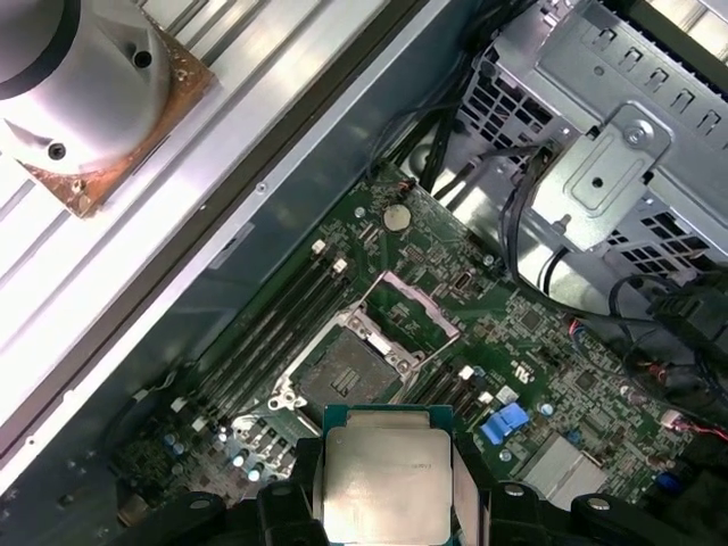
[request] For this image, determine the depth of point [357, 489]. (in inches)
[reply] 6
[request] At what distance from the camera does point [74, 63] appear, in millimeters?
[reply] 276
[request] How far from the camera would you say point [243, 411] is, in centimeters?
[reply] 32
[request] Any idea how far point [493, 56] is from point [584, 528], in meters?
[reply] 0.25
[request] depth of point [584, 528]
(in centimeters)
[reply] 10
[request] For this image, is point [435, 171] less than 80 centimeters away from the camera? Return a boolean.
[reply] true
